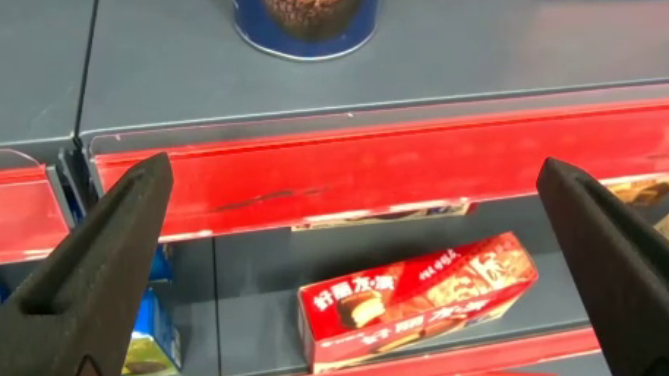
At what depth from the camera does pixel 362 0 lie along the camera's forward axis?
7.95 inches

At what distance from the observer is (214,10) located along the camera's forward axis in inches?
8.83

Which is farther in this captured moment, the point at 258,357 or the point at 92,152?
the point at 258,357

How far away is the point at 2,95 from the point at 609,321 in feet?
0.709

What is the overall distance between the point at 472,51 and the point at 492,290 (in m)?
0.311

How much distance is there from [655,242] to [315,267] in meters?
0.507

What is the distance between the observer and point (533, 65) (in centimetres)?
22.0

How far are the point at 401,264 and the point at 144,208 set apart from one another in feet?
1.278

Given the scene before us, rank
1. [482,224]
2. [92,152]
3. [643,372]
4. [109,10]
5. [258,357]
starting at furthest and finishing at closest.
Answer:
[482,224]
[258,357]
[109,10]
[92,152]
[643,372]

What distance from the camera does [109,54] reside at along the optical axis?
203mm

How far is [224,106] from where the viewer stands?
193 millimetres

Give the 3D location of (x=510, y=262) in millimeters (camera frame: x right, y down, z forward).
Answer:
(176, 75, 485)

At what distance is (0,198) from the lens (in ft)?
0.590

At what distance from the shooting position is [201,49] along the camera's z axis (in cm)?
21.0

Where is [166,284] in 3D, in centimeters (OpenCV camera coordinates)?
(-19.9, 11.4, 55.8)

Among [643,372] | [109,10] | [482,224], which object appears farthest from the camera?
[482,224]

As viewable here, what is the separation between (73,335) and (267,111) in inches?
5.37

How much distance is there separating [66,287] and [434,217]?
1.887ft

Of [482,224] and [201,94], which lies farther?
[482,224]

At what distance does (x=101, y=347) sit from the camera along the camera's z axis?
7.9cm

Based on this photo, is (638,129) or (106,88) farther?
(638,129)

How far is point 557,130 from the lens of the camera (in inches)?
8.56

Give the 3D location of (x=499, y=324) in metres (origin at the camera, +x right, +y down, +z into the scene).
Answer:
(0.189, 0.156, 0.553)
